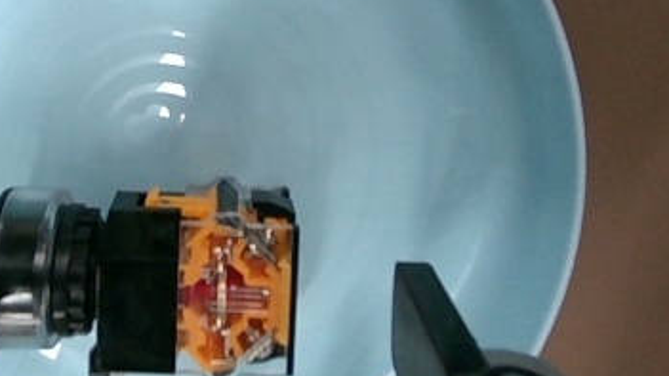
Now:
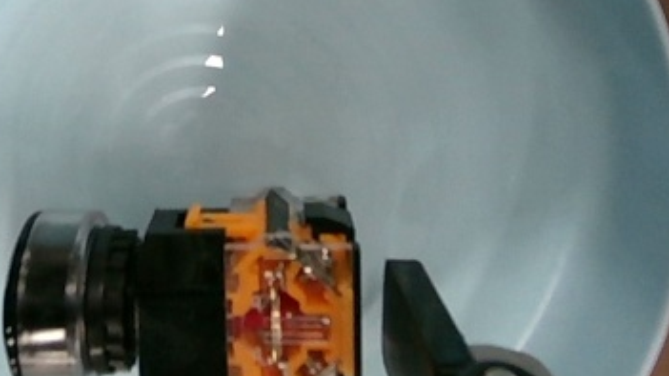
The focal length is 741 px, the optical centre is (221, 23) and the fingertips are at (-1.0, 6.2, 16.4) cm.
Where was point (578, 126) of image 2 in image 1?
[494, 138]
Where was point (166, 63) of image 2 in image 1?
[134, 60]
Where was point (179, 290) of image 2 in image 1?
[137, 261]
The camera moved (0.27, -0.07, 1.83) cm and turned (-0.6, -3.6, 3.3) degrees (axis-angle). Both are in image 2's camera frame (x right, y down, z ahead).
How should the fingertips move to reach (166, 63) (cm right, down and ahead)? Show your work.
Match in image 1: (134, 60)
Lens distortion: small
Without the rotation = (134, 60) rotated by (0.6, 3.6, -3.3) degrees = (183, 56)
Disparity in x = 183 − 166 = 17 px
Pixels from centre = 183 − 221 = -38 px
Depth = (focal length × move right − pixels from centre × move ahead) / disparity = (741 × 0.27 − (-38) × 1.83) / 17 = (200.07 − (-69.54)) / 17 = 269.61 / 17 = 15.9 cm
Right of the camera = (x − centre x) × depth / focal length = (166 − 221) × 15.9 / 741 = -1.2 cm
Down from the camera = (y − centre y) × depth / focal length = (63 − 23) × 15.9 / 741 = 0.9 cm
From the fingertips = (right, down, depth) − fingertips = (-1.2, 0.9, 15.9) − (-1.0, 6.2, 16.4) = (-0.2, -5.3, -0.5) cm
Between the fingers? no
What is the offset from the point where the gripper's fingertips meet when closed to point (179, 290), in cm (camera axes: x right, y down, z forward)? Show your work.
Match in image 1: (137, 261)
Lens distortion: small
Without the rotation = (137, 261) rotated by (0.6, 3.6, -3.3) degrees = (198, 254)
Disparity in y = 254 − 290 = -36 px
Pixels from centre = 254 − 23 = 231 px
Depth = (focal length × move down − pixels from centre × move ahead) / disparity = (741 × (-0.07) − 231 × 1.83) / (-36) = (-51.87 − 422.73) / (-36) = -474.6 / (-36) = 13.2 cm
Right of the camera = (x − centre x) × depth / focal length = (179 − 221) × 13.2 / 741 = -0.7 cm
Down from the camera = (y − centre y) × depth / focal length = (290 − 23) × 13.2 / 741 = 4.8 cm
From the fingertips = (right, down, depth) − fingertips = (-0.7, 4.8, 13.2) − (-1.0, 6.2, 16.4) = (0.3, -1.4, -3.2) cm
Between the fingers? maybe
